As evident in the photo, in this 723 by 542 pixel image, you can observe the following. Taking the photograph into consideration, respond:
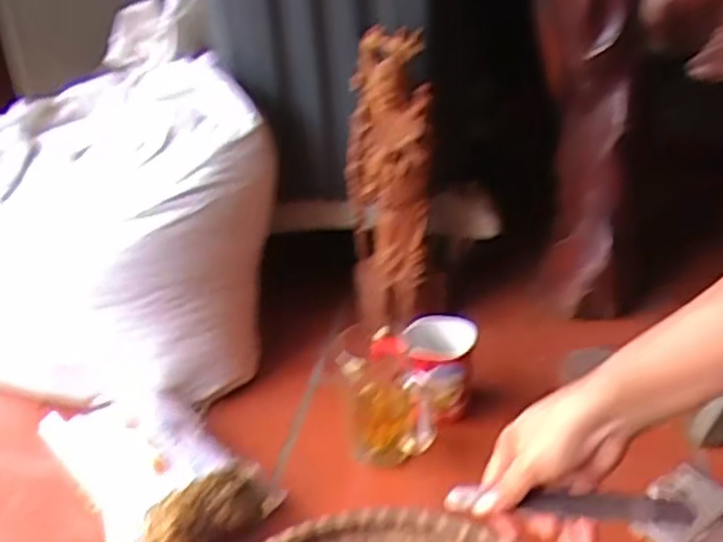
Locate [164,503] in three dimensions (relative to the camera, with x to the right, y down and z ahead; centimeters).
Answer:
(-17.0, 20.1, 59.2)

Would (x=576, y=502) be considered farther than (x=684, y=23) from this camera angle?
No

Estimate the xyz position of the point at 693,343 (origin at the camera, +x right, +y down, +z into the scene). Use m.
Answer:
(0.204, 0.044, 0.439)

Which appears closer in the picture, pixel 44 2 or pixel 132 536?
pixel 132 536

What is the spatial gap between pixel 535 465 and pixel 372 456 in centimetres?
25.6

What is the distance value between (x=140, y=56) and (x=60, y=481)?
2.048ft

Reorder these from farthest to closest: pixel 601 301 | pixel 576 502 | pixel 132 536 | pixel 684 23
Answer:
pixel 601 301, pixel 684 23, pixel 132 536, pixel 576 502

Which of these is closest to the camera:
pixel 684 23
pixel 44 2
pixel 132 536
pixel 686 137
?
pixel 132 536

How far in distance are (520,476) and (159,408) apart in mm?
387

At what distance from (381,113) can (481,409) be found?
0.36 metres

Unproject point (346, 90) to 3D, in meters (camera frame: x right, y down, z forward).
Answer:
(-0.020, -0.230, 0.875)

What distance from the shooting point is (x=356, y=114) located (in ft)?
2.84

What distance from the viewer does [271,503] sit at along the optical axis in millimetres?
636

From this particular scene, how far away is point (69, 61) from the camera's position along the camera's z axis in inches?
50.75

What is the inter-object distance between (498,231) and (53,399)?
24.48 inches

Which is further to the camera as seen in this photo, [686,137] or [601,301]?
[601,301]

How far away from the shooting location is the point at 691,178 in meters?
0.83

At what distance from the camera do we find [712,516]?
0.63 metres

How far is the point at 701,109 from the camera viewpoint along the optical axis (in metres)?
0.78

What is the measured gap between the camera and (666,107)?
788 millimetres

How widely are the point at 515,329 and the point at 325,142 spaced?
0.40 meters

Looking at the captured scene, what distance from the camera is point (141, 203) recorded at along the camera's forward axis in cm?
86.6

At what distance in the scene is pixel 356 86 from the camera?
0.86m
